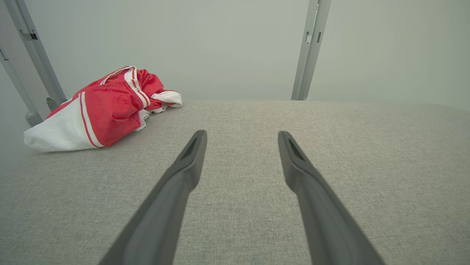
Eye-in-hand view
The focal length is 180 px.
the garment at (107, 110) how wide 93 millimeters
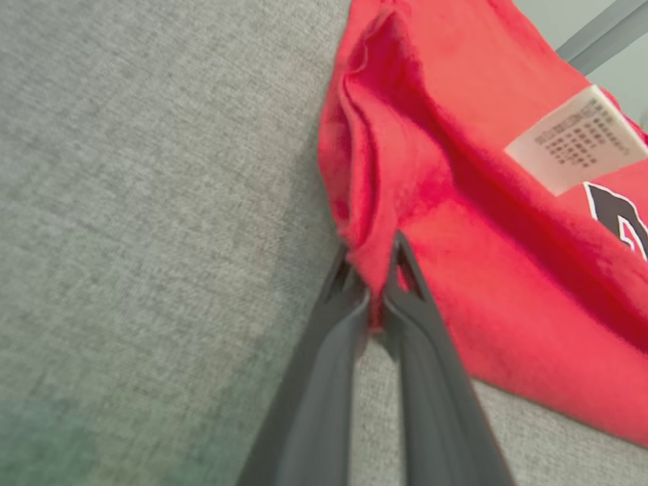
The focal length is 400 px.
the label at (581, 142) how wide 32 millimeters
